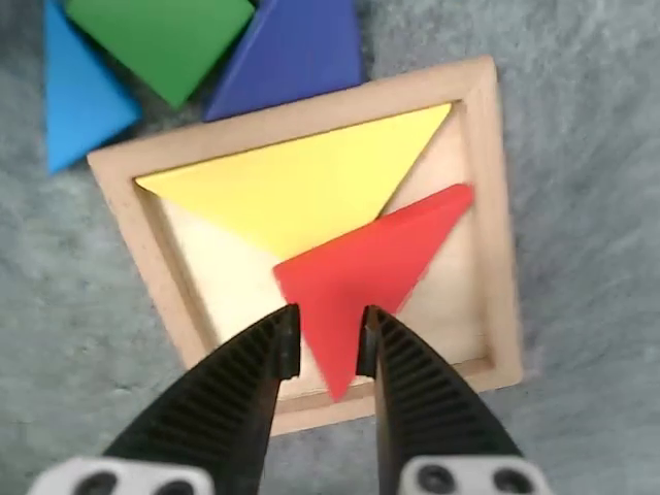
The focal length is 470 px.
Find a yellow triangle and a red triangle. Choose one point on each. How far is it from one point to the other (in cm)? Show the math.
Yellow triangle: pixel (290, 196), depth ≈ 15.6 cm
Red triangle: pixel (372, 265), depth ≈ 16.4 cm
Gap across the image ≈ 3.7 cm
Depth gap = 16.4 − 15.6 = 0.8 cm
Distance = √(gap across the image² + depth gap²) = √(3.7² + 0.8²) = 3.8 cm
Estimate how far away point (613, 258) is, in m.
0.182
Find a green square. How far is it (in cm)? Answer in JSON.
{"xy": [170, 41], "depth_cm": 13.3}
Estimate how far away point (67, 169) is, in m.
0.147
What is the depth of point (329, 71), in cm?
14.2
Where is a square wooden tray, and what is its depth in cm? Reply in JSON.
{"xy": [193, 267], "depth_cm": 16.7}
